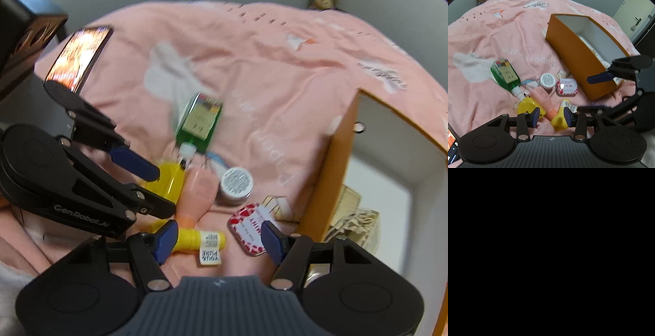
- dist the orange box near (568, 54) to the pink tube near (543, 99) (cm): 15.9
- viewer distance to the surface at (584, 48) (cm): 21.8
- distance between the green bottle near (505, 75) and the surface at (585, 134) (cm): 19.4
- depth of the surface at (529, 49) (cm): 28.1
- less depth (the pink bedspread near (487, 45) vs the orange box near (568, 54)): pink bedspread
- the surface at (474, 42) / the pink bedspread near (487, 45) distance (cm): 4.0
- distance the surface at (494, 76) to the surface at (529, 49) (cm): 14.1
